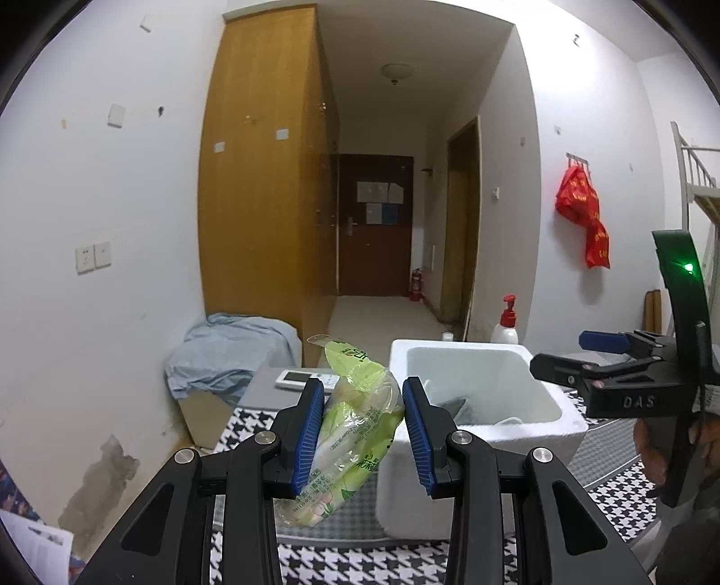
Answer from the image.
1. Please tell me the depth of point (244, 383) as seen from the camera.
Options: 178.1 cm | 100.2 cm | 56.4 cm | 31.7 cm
100.2 cm
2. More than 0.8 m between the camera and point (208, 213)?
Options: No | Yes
Yes
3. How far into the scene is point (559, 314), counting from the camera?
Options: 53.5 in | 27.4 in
53.5 in
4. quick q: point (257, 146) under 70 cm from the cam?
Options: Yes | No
No
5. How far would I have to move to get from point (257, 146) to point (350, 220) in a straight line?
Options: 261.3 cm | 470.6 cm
261.3 cm
